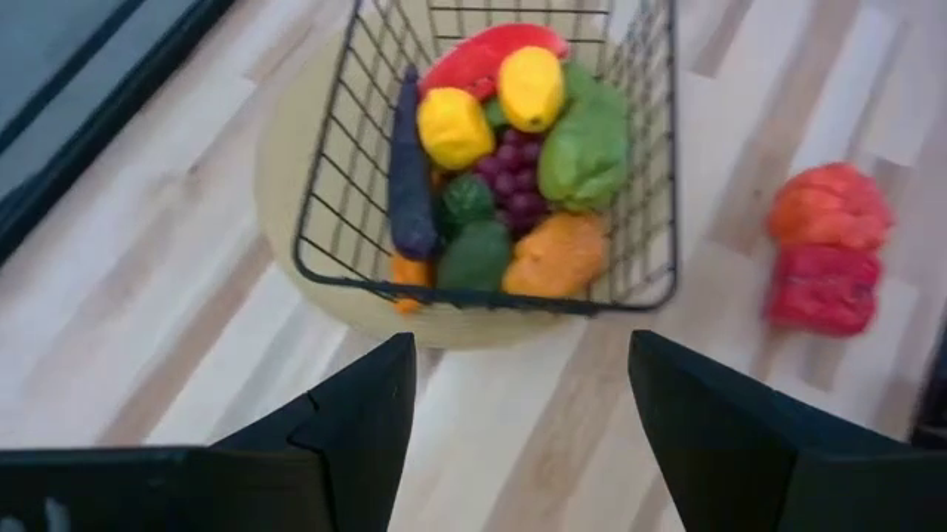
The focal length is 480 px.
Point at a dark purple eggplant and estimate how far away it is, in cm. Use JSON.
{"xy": [409, 169], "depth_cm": 36.0}
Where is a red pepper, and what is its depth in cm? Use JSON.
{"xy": [826, 275], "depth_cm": 31.2}
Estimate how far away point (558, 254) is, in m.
0.340
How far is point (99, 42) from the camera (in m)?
0.483
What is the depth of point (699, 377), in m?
0.079
